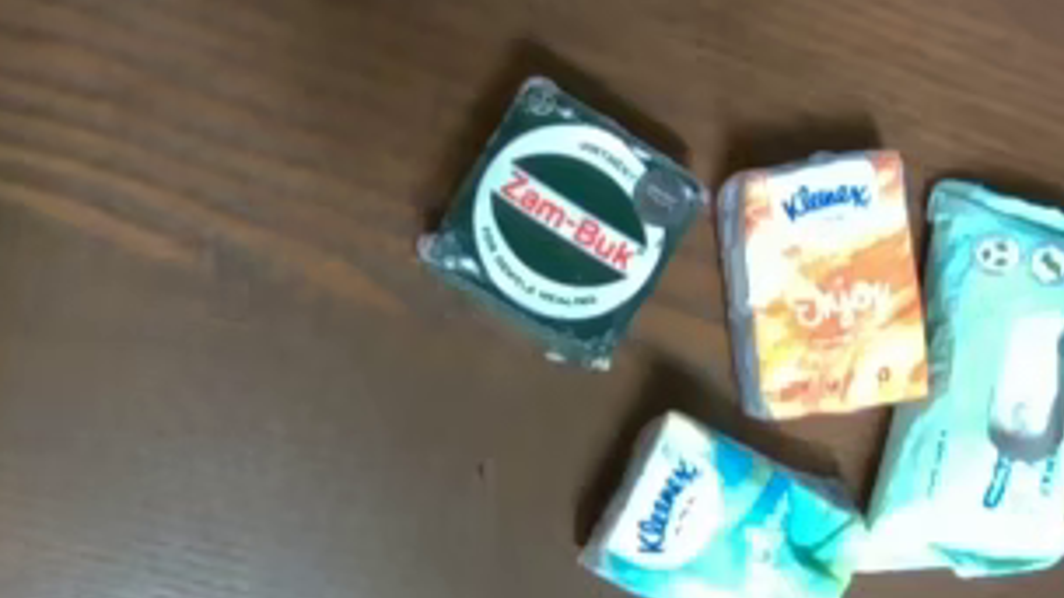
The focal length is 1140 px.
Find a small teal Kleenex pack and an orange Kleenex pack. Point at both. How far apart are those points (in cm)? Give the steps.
Small teal Kleenex pack: pixel (726, 540), depth ≈ 32.2 cm
Orange Kleenex pack: pixel (817, 246), depth ≈ 32.8 cm
Gap across the image ≈ 8.8 cm
Depth gap = 32.8 - 32.2 = 0.6 cm
Total distance = √(gap across the image² + depth gap²) = √(8.8² + 0.6²) = 8.8 cm
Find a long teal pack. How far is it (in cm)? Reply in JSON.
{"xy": [1044, 288], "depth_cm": 33.5}
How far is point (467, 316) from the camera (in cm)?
34.5
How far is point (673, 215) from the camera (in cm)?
32.9
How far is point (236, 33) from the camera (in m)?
0.334
